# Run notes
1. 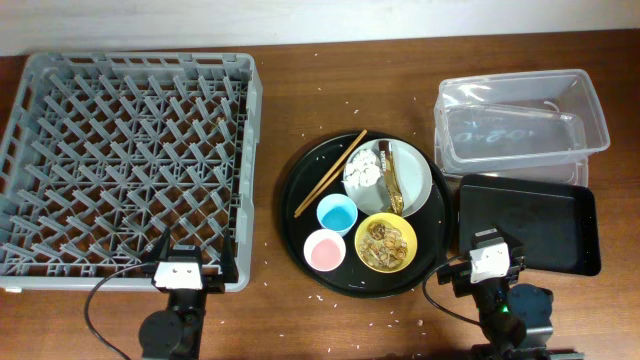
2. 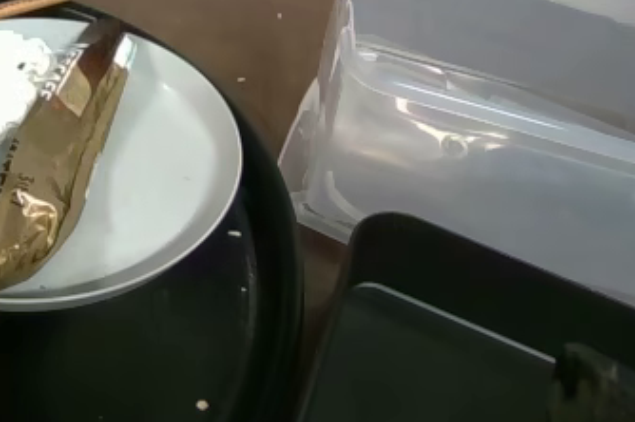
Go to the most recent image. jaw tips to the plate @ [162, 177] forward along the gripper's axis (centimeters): 20.2
